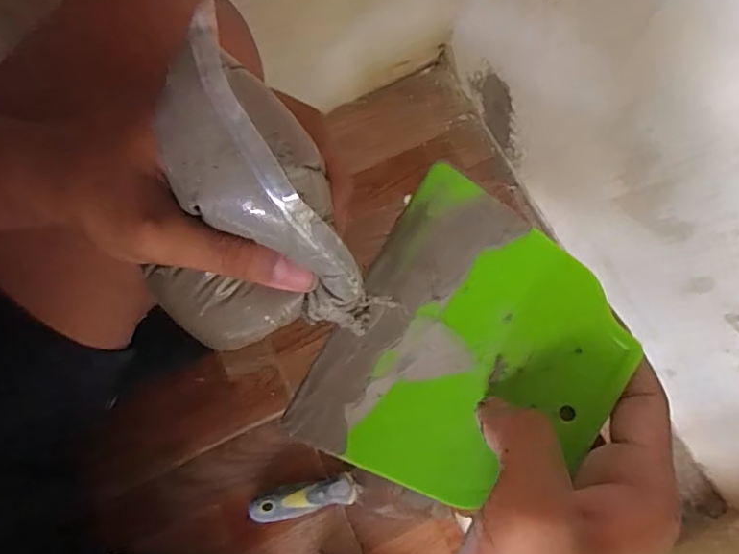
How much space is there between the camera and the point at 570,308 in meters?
0.21

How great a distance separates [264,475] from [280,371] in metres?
0.12

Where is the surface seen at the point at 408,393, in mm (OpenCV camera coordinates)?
(16, 47, 222)

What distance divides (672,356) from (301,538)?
1.394ft

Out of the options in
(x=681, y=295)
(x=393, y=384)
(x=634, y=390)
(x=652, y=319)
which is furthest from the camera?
(x=652, y=319)

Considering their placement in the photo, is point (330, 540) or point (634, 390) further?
point (330, 540)

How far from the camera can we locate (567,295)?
213mm

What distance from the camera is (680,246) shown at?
0.46 m

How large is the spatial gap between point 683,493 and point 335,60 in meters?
0.61

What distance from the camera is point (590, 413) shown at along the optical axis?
0.20 metres

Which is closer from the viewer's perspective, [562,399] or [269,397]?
[562,399]

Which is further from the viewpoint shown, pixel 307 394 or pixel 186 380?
pixel 186 380

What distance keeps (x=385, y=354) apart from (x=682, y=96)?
1.029 feet

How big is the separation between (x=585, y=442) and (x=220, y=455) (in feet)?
1.65

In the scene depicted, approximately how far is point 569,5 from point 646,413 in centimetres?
39.2

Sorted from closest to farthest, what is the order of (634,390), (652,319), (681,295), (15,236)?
1. (634,390)
2. (15,236)
3. (681,295)
4. (652,319)

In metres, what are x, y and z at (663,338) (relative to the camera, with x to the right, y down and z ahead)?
(0.290, 0.061, 0.548)

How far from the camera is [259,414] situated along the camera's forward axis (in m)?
0.63

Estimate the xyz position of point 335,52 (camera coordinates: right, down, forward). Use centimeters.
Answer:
(-3.8, -25.1, 62.3)

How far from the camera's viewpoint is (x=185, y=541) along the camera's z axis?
0.59m

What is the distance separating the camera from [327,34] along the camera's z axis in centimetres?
58.1

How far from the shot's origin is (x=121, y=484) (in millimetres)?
596

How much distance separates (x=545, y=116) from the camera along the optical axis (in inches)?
22.98
